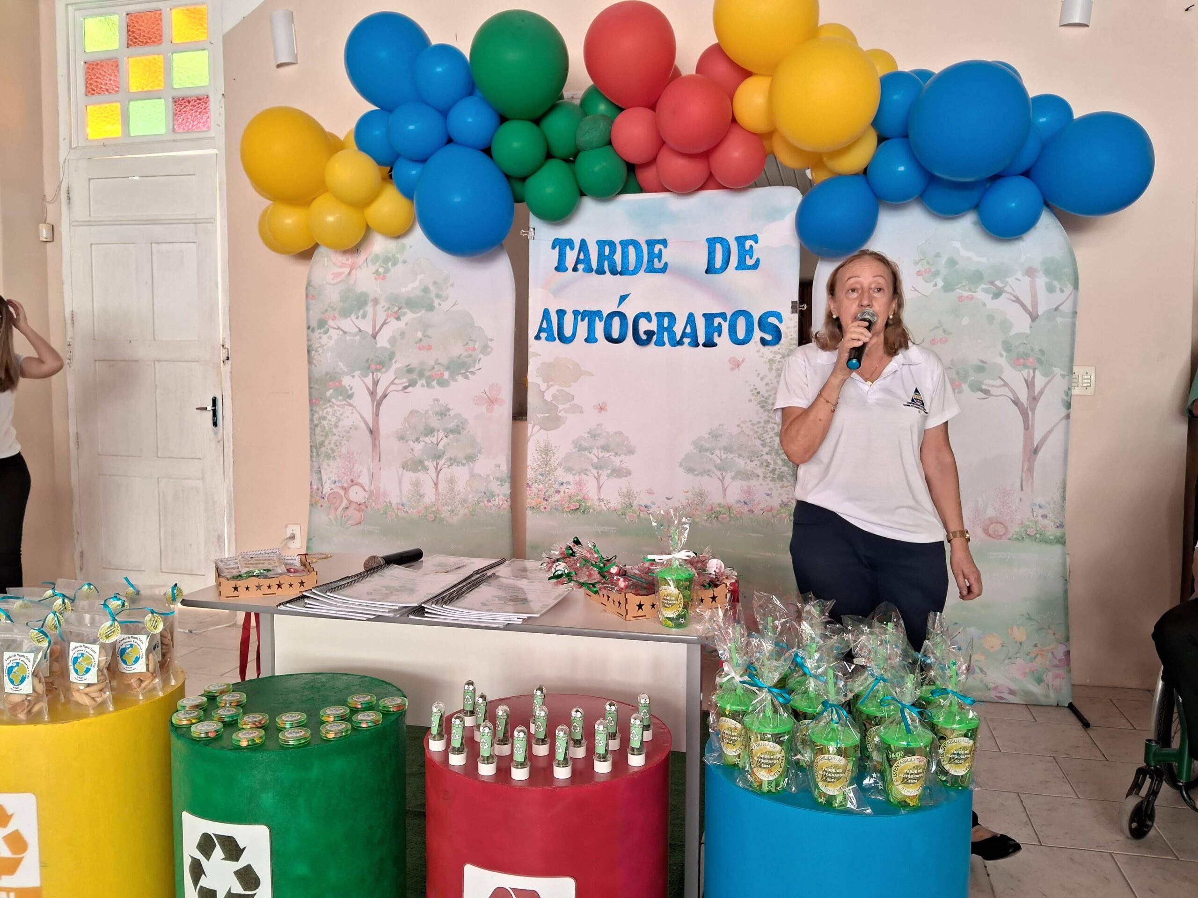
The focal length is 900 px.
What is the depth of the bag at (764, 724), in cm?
138.7
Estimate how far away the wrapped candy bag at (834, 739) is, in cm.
134.5
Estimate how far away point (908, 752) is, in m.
1.304
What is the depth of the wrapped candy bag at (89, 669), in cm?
171.5
